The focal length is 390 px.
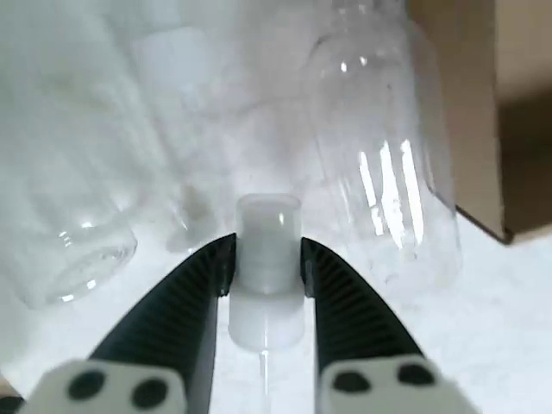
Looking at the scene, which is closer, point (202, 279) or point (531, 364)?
point (202, 279)

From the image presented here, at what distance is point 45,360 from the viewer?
0.185m

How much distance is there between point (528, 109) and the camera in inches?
6.79

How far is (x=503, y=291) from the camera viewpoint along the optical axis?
200 millimetres

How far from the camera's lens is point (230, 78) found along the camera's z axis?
149mm

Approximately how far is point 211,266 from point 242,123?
0.212 ft

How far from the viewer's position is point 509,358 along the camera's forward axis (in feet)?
0.721

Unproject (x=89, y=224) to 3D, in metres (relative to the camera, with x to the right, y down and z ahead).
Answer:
(-0.082, 0.007, 0.165)

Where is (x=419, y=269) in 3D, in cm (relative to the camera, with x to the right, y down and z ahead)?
(6.7, 3.1, 19.1)

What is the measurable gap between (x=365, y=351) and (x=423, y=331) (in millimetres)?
135

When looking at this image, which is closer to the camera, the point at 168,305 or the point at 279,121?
the point at 168,305

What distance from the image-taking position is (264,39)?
0.144 meters

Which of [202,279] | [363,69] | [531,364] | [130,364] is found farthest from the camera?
[531,364]

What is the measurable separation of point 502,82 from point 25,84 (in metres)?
0.189

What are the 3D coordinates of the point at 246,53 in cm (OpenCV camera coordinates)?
(-1.4, -5.7, 14.6)

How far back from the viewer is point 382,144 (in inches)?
6.55

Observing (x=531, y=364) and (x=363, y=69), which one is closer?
(x=363, y=69)

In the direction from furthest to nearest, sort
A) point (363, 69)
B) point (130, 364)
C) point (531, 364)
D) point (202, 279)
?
point (531, 364) > point (363, 69) > point (202, 279) > point (130, 364)

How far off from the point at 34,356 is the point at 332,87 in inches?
7.21

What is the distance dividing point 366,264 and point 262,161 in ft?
0.237

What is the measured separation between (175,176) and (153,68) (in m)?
0.042

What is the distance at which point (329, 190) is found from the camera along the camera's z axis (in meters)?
0.172

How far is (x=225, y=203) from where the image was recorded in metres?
0.168
